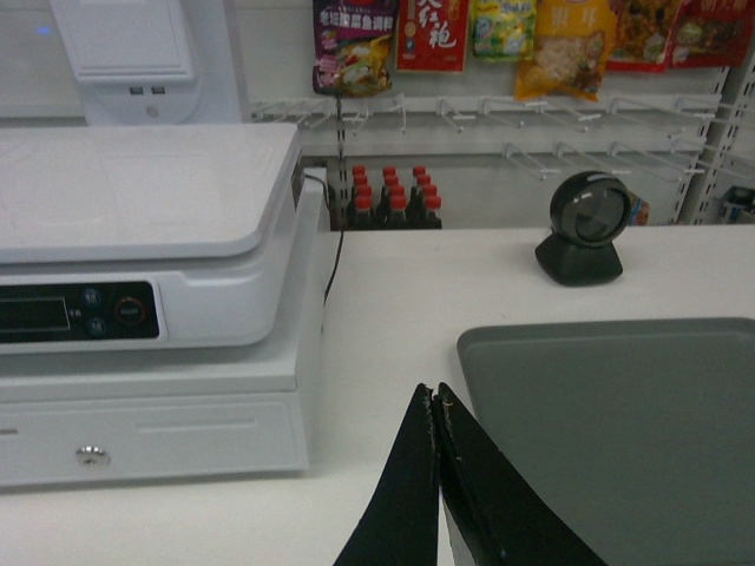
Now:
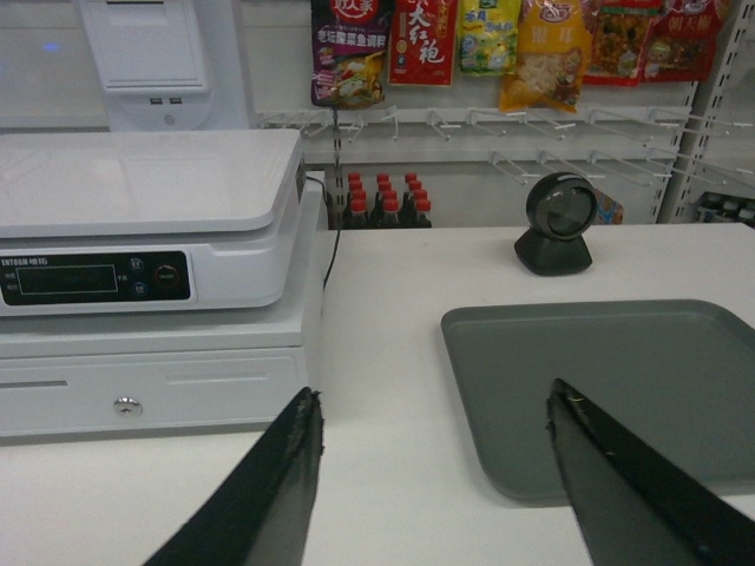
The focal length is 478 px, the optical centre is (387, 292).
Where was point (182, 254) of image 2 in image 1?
[147, 284]
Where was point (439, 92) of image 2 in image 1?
[450, 79]
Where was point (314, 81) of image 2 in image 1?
[316, 68]
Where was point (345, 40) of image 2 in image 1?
[349, 23]
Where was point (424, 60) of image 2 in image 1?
[434, 44]
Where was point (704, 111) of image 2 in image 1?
[735, 99]
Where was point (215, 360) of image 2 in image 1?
[193, 406]
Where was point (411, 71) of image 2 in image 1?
[420, 56]
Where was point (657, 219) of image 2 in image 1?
[680, 215]
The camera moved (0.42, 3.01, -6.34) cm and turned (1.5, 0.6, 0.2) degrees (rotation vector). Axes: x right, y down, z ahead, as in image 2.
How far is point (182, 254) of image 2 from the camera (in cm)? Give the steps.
Match in image 1: (147, 284)
Lens distortion: small
Corrected for the turn = (147, 284) rotated by (-1.5, -0.6, -0.2) degrees = (141, 297)
Parallax in y = 297 - 254 = 43 px
Pixels from centre = 297 - 292 = 5 px
Depth = (focal length * move down - pixels from centre * move ahead) / parallax = (478 * 3.01 - 5 * (-6.34)) / 43 = (1438.78 - (-31.7)) / 43 = 1470.48 / 43 = 34.2 cm
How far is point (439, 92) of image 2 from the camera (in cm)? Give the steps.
Match in image 1: (450, 79)
Lens distortion: small
Corrected for the turn = (450, 79) rotated by (-1.5, -0.6, -0.2) degrees = (444, 94)
Parallax in x = 444 - 439 = 5 px, too small to triangulate
Estimated depth ≈ 113.8 cm
